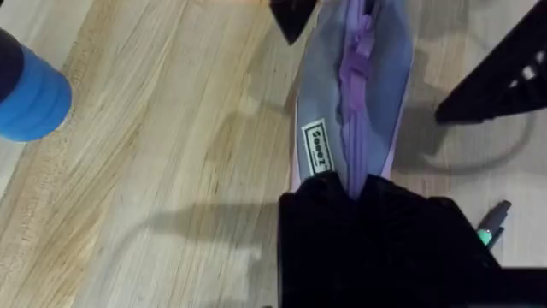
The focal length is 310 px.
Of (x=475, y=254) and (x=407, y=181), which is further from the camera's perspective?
(x=407, y=181)

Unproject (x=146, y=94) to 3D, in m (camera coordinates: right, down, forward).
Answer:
(-0.114, -0.057, 0.285)

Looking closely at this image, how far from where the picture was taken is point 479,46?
0.30 meters

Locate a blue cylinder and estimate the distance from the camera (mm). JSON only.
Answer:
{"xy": [30, 89], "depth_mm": 239}

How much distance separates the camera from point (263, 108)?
0.28 m

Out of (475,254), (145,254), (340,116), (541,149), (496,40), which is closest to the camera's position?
(475,254)

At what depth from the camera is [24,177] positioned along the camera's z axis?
0.27m

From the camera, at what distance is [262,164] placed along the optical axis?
0.27 meters

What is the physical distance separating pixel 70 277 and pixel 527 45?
0.32 meters

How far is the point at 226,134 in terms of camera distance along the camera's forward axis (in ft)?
0.90

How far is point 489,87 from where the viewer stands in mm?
156

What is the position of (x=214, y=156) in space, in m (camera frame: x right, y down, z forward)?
(-0.049, 0.000, 0.270)

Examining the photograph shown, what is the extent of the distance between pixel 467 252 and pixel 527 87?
0.306 ft

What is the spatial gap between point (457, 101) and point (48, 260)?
312mm

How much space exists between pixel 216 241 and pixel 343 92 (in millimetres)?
154

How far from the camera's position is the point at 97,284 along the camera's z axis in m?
0.24

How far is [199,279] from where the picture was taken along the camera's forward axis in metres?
0.24

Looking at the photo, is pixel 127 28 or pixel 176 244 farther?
pixel 127 28
